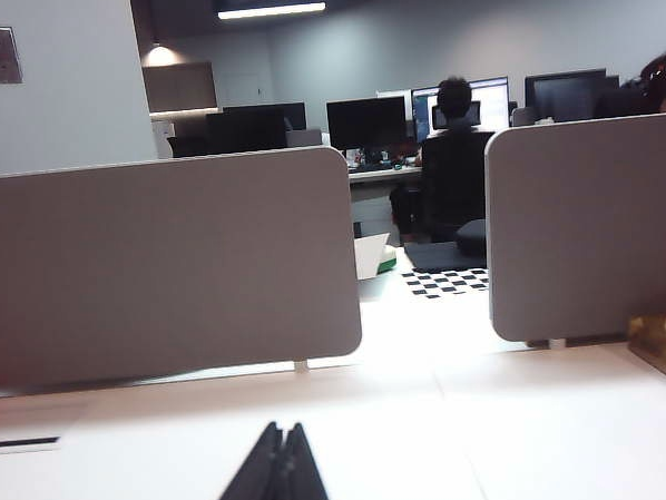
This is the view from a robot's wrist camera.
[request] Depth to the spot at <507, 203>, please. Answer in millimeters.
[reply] Roughly 719 mm.
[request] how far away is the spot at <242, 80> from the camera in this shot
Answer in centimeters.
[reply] 529.5 cm.
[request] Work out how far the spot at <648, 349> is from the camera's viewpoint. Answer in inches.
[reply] It's about 28.5 in away.
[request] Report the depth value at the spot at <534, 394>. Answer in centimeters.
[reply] About 67.6 cm from the camera.
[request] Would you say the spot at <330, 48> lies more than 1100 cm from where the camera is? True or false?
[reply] false
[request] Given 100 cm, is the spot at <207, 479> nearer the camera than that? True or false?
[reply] true
